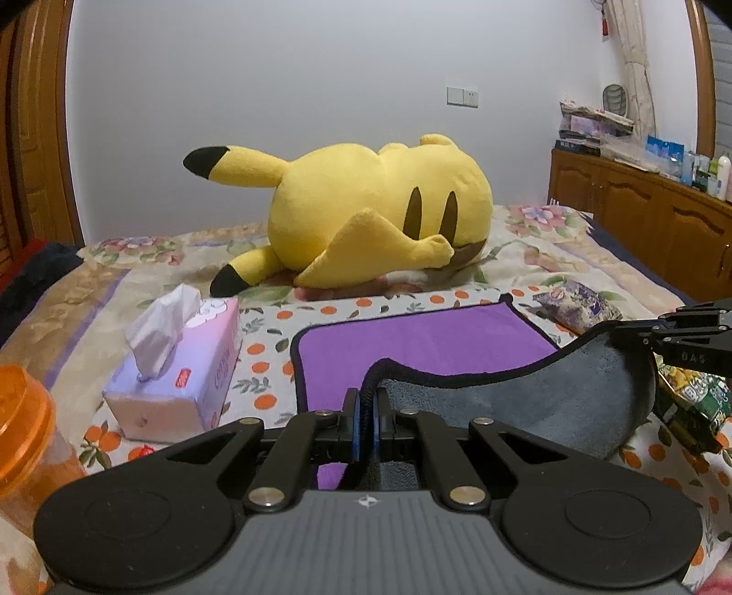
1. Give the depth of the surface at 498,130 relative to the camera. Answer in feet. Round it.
It's about 5 feet away.
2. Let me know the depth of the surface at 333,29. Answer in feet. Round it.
The camera is 4 feet from the surface at 333,29.
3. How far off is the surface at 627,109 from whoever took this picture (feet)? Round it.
Maybe 4 feet.
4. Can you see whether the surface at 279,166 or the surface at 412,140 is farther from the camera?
The surface at 412,140 is further.
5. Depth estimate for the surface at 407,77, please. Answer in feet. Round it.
Somewhere near 4 feet.
